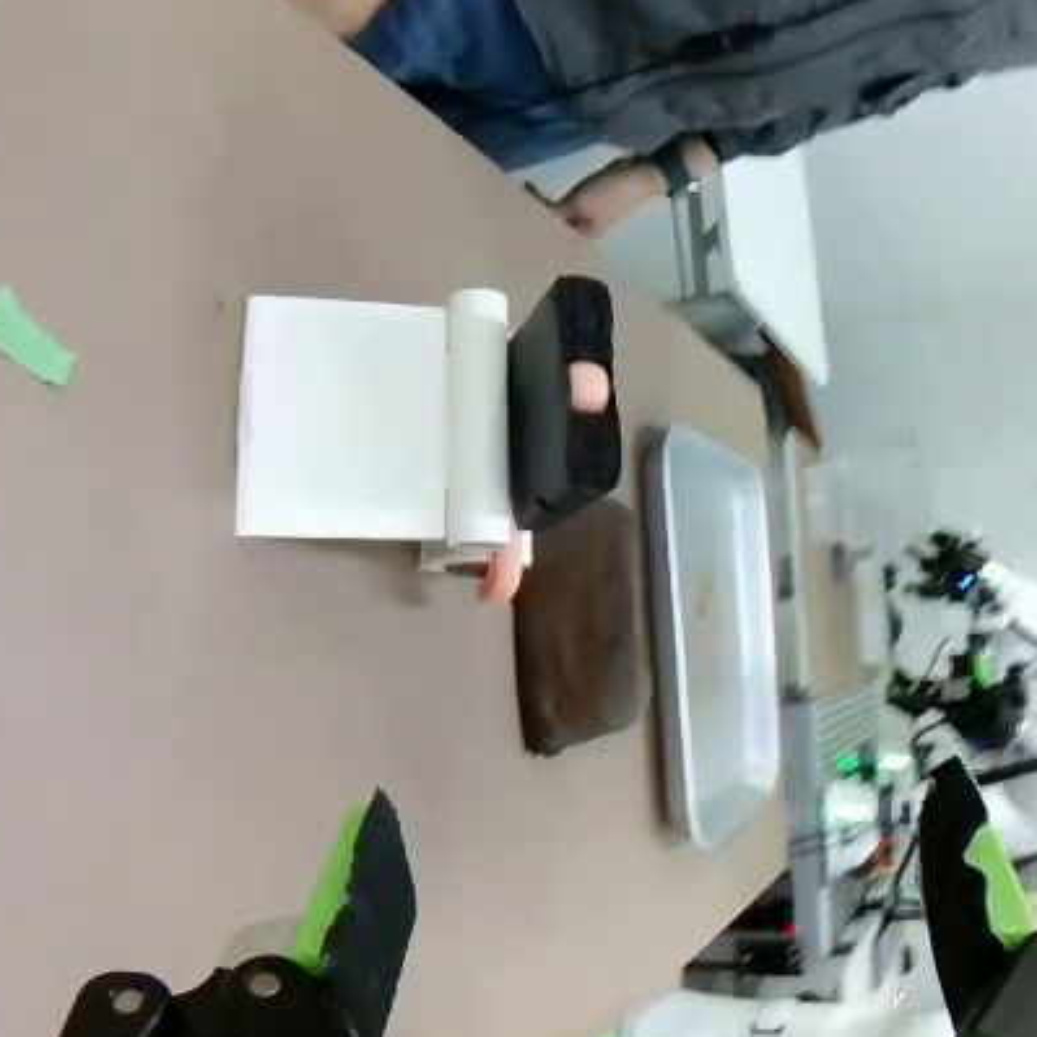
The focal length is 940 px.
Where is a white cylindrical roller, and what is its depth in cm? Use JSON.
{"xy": [479, 487], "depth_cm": 37.7}
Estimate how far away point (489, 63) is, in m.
0.617
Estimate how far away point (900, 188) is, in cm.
310.2
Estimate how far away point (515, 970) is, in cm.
50.9
